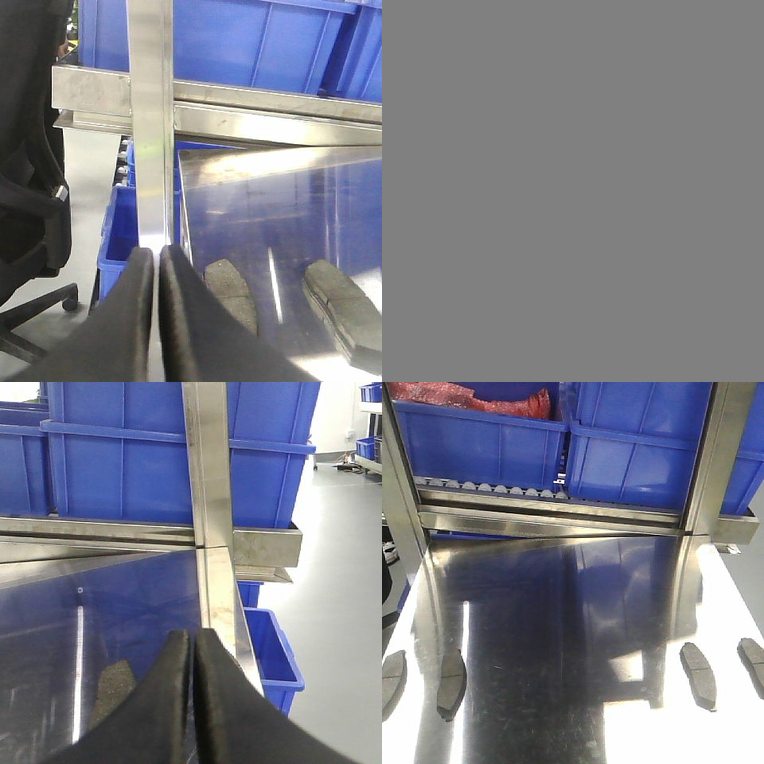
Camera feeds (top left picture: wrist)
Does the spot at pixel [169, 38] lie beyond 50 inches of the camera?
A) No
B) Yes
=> A
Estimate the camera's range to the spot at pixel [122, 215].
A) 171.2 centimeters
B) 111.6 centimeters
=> B
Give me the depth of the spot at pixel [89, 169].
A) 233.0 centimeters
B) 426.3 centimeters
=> A
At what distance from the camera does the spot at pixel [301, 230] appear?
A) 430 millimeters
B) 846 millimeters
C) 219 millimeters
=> A
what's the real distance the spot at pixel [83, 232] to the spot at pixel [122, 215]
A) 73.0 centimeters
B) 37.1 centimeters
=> A
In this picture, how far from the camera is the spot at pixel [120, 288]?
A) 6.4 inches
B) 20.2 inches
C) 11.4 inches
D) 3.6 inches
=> D
